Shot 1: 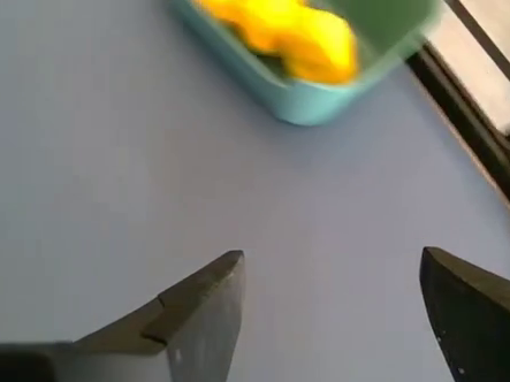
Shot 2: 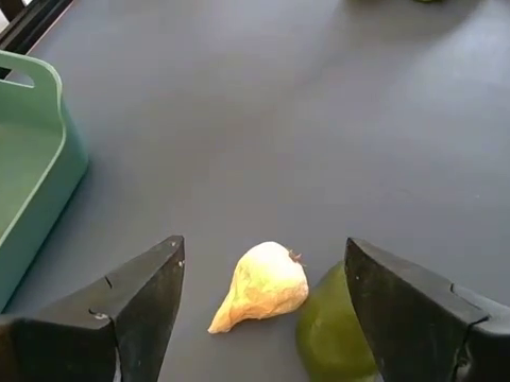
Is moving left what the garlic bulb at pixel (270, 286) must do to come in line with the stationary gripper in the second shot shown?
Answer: Yes.
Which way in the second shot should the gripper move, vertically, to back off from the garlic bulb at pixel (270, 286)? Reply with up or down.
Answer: up
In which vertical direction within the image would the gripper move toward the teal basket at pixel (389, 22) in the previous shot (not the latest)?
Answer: up
